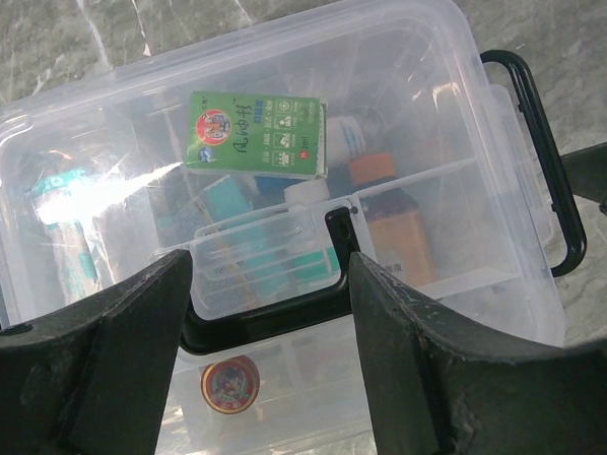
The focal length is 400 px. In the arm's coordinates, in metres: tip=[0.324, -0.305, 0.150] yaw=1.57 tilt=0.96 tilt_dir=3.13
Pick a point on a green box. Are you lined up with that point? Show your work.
Green box: pixel (254, 134)
Where the gripper would land if lowered straight down: (289, 263)
Offset right in the image ≈ -0.015 m
Offset up in the image ≈ 0.053 m
Image right, in the arm's axes = (cos(yaw), sin(yaw)) = (cos(1.57), sin(1.57)) = (0.001, 1.000)
Image up, in the arm's axes = (-sin(yaw), cos(yaw)) = (-1.000, 0.001)
Move = offset right × image right + offset up × image up = -0.015 × (0.001, 1.000) + 0.053 × (-1.000, 0.001) = (-0.053, -0.015) m
Goal = tip + move = (0.324, -0.305) + (-0.053, -0.015) = (0.271, -0.320) m
Distance to move = √((-0.053)² + (-0.015)²) = 0.055 m
Lined up (within 0.02 m)? 0.055 ≥ 0.02, so no
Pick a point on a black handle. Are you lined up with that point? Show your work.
Black handle: pixel (563, 203)
Where the gripper would land if lowered straight down: (289, 263)
Offset right in the image ≈ 0.117 m
Offset up in the image ≈ 0.024 m
Image right, in the arm's axes = (cos(yaw), sin(yaw)) = (cos(1.57), sin(1.57)) = (0.001, 1.000)
Image up, in the arm's axes = (-sin(yaw), cos(yaw)) = (-1.000, 0.001)
Move = offset right × image right + offset up × image up = 0.117 × (0.001, 1.000) + 0.024 × (-1.000, 0.001) = (-0.024, 0.117) m
Goal = tip + move = (0.324, -0.305) + (-0.024, 0.117) = (0.300, -0.188) m
Distance to move = √((-0.024)² + 0.117²) = 0.119 m
Lined up (within 0.02 m)? 0.119 ≥ 0.02, so no
